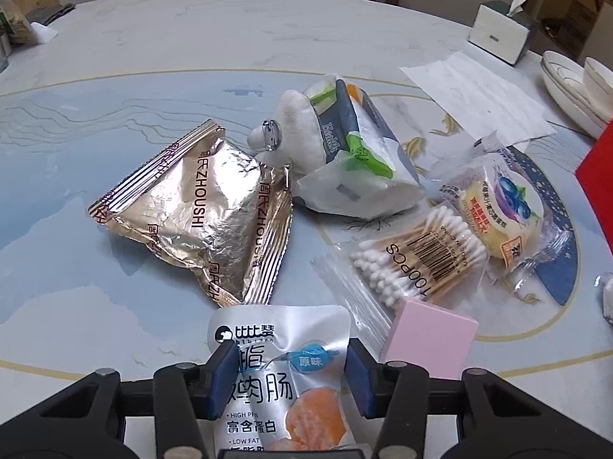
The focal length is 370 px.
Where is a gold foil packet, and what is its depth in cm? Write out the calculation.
Location: (209, 209)
Edges: (172, 264), (247, 155)
Size in the image = √((247 - 172)² + (264 - 155)²) = 132 px
Real size ≈ 7.1 cm
Depth = focal length · real size / size in the image = 370 · 7.1 / 132 = 19.9 cm
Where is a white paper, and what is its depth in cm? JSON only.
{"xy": [483, 101], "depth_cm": 33.7}
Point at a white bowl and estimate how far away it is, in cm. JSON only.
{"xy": [589, 126], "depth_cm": 33.4}
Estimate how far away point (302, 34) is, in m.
0.380
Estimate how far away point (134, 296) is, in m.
0.189
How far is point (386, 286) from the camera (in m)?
0.186
